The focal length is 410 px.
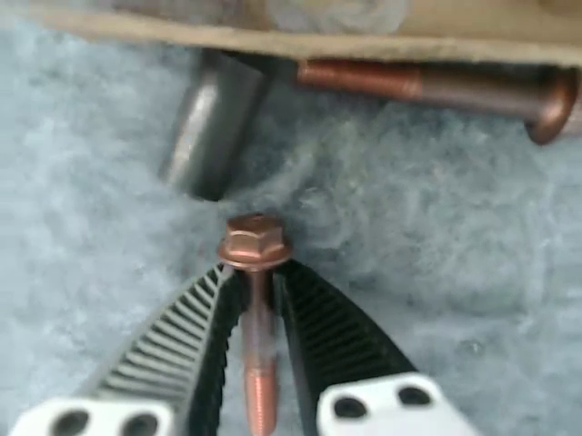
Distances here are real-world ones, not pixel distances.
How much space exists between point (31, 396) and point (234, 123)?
0.379 feet

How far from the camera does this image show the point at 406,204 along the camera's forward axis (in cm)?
11.8

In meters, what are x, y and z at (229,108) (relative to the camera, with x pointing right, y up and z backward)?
(-0.013, 0.026, -0.098)

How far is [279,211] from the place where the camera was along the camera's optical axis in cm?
11.9

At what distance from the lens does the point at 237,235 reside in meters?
0.108

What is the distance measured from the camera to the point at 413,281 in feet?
0.411

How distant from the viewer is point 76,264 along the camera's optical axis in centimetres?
12.0

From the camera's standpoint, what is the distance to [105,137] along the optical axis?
0.370 ft

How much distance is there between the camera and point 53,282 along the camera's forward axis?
12.1 cm

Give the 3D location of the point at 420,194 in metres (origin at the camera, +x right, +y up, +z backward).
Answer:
(0.039, 0.006, -0.117)

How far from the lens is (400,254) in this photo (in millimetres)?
123

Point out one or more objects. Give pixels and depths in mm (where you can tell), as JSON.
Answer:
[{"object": "copper bolt", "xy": [255, 243], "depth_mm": 107}, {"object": "grey bench", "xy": [437, 236], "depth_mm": 121}, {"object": "cardboard box", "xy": [273, 37]}, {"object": "loose sleeve", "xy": [209, 136], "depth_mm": 100}]

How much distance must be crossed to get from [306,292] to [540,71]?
8.1cm

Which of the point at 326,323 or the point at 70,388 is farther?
the point at 70,388

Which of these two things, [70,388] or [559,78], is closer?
[559,78]

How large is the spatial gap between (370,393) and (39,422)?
0.184 feet

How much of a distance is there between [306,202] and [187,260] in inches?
1.57
